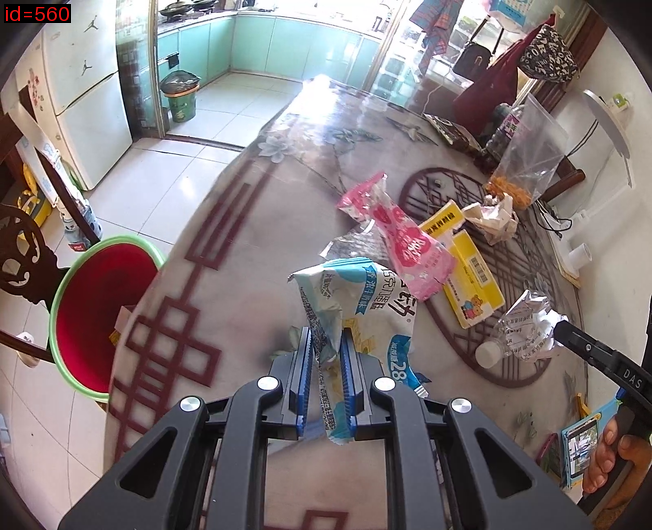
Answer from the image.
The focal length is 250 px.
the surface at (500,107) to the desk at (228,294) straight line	49.6 inches
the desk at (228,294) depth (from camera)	8.9 inches
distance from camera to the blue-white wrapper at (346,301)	4.3 inches
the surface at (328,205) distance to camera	12.1 inches
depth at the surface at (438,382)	9.5 inches
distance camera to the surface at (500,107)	28.4 inches
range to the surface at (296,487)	6.4 inches
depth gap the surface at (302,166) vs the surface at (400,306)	8.0 inches
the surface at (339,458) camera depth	7.2 inches
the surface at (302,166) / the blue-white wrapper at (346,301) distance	10.9 inches
